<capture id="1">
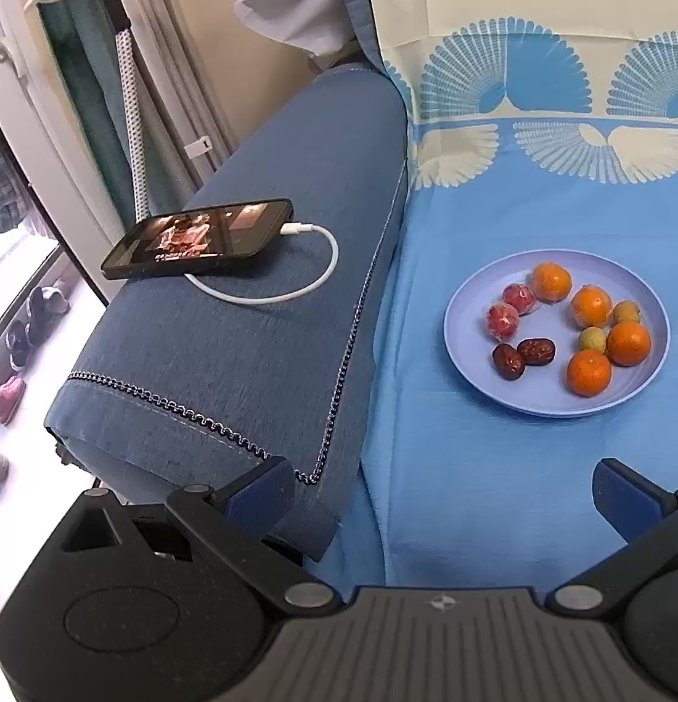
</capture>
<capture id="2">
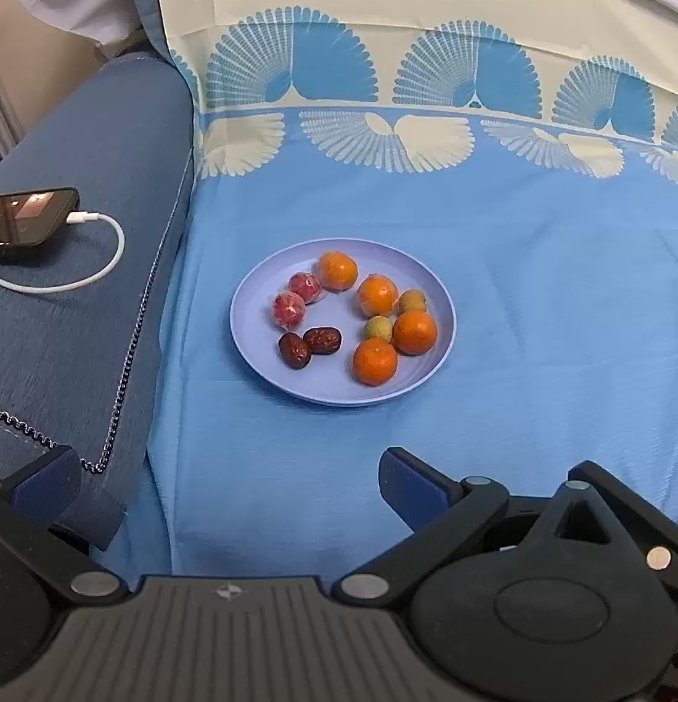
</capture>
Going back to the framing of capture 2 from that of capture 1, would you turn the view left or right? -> Right
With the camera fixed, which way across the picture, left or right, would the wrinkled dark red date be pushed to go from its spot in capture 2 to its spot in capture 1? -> Right
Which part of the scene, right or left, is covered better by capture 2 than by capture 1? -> Right
